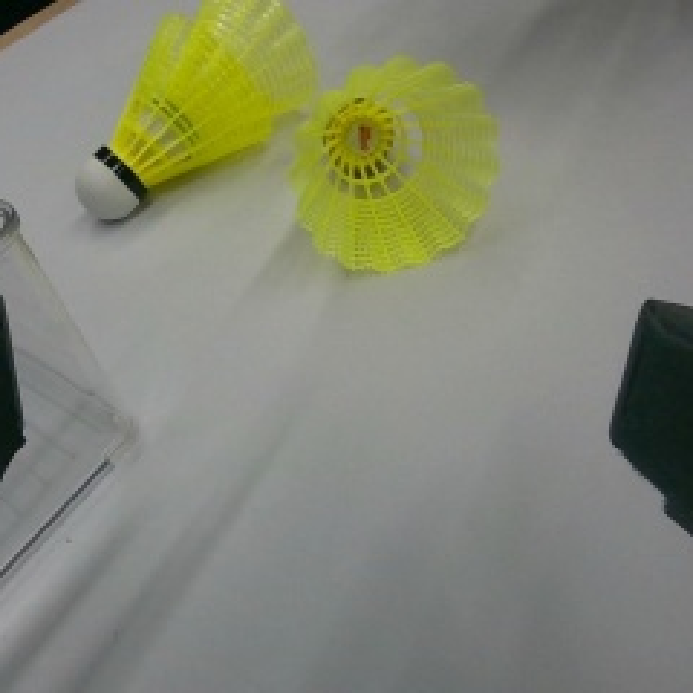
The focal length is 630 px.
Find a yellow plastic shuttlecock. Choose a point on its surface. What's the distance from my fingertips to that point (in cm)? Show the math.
Where the fingertips would meet: at (327, 357), depth ≈ 11.2 cm
Yellow plastic shuttlecock: at (226, 76), depth ≈ 25.4 cm
Forward = object depth - fingertip depth = 25.4 - 11.2 = 14.2 cm
Right of the fingertips ≈ -2.8 cm
Down from the fingertips ≈ -11.2 cm
Straight-line distance = sqrt(forward^2 + right^2 + down^2) = sqrt(14.2^2 + (-2.8)^2 + (-11.2)^2) = 18.3 cm
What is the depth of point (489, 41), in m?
0.305
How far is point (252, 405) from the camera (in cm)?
18.6
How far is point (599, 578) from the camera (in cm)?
13.3
